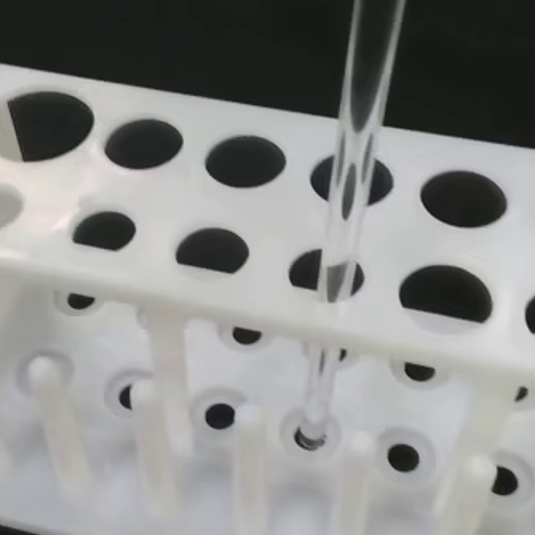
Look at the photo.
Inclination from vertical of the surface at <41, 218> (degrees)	90 deg
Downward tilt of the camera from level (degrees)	52 deg
